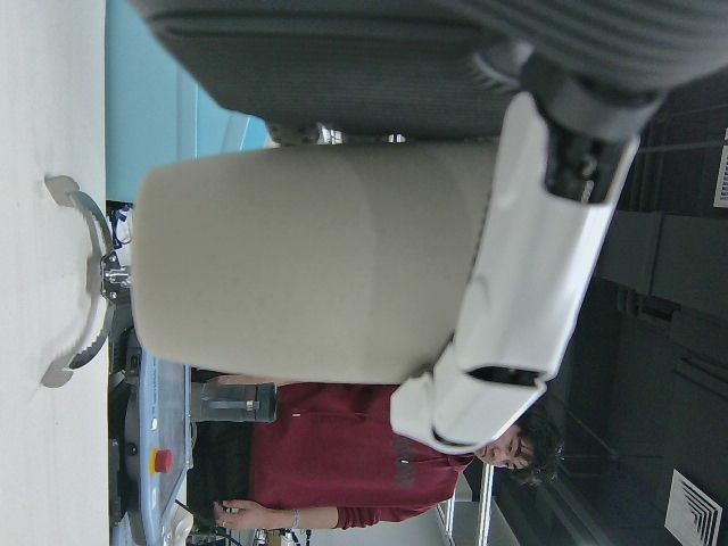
Which object has the greater depth, the point at (x=377, y=121) or the point at (x=595, y=49)?
the point at (x=377, y=121)

In terms of distance from the camera, does the point at (x=213, y=187) exceed the point at (x=9, y=112)? Write 1 for yes and 0 for no.
0

From the point at (x=595, y=49), how far is the point at (x=279, y=354)?
about 7.9 centimeters

